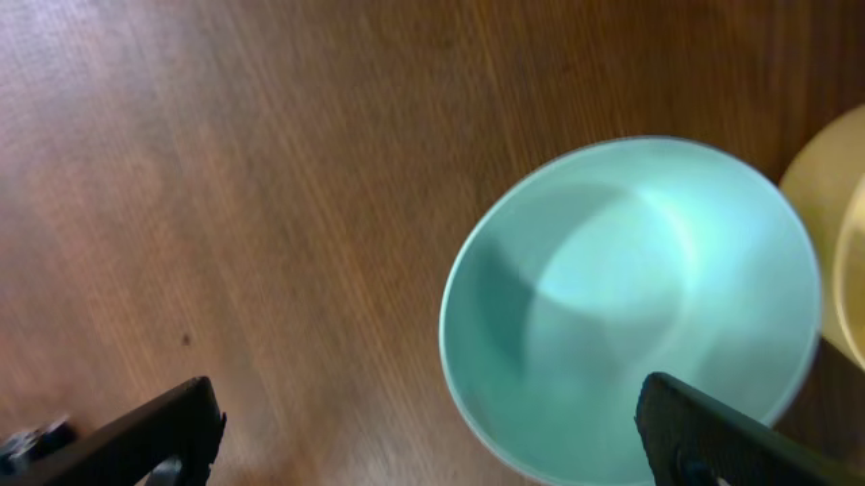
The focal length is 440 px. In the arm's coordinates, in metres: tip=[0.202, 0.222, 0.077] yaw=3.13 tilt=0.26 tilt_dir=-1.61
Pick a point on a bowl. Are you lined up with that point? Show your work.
Bowl: pixel (635, 272)
Going straight down, the gripper lands at: (430, 283)
Gap right in the picture ≈ 0.085 m
Gap up in the picture ≈ 0.007 m
Picture right, in the arm's axes = (cos(yaw), sin(yaw)) = (cos(3.13), sin(3.13)) = (-1.000, 0.012)
Picture up, in the arm's axes = (-sin(yaw), cos(yaw)) = (-0.012, -1.000)
Move = gap right × picture right + gap up × picture up = 0.085 × (-1.000, 0.012) + 0.007 × (-0.012, -1.000) = (-0.085, -0.006) m
New position = tip + move = (0.202, 0.222) + (-0.085, -0.006) = (0.117, 0.216) m
Length of the move = √((-0.085)² + (-0.006)²) = 0.085 m
Lined up (within 0.02 m)? 0.085 ≥ 0.02, so no
